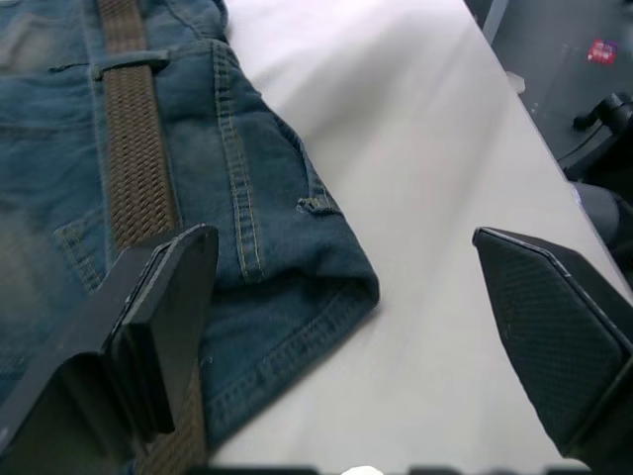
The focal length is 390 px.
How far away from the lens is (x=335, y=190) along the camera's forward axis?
0.25 metres

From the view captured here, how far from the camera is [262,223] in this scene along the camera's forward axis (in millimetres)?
209

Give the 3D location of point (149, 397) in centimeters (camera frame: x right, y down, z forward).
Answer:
(-2.8, 2.7, 6.6)

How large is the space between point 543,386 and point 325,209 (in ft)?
0.48

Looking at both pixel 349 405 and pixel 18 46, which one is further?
pixel 18 46

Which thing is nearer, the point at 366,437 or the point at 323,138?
the point at 366,437

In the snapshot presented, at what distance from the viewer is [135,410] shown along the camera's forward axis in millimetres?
64

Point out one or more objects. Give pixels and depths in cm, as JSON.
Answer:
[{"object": "belt", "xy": [134, 179], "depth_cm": 22.4}]

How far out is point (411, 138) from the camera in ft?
0.92

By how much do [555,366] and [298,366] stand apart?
125 mm

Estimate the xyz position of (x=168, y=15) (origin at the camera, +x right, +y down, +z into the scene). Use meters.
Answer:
(-0.140, -0.215, 0.377)

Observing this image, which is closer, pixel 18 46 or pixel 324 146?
pixel 324 146

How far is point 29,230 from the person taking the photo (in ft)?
0.74

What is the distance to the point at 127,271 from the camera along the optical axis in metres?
0.07

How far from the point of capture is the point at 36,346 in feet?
0.61

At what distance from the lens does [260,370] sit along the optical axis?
17.5 centimetres

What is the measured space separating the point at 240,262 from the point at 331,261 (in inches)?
1.76

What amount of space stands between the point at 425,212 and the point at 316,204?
0.07 m
